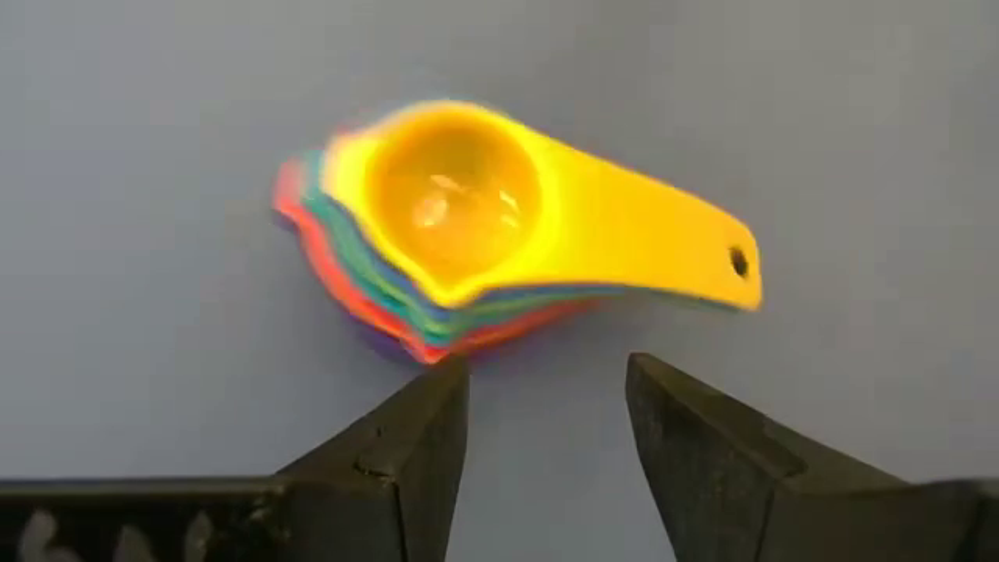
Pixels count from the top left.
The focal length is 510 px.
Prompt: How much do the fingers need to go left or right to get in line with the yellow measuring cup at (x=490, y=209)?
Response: 1.4 cm to the left

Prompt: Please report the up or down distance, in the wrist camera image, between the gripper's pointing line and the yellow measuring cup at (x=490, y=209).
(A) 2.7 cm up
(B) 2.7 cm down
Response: (A)

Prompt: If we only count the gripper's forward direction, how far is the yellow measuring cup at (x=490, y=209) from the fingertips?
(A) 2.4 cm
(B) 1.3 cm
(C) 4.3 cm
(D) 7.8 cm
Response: (C)

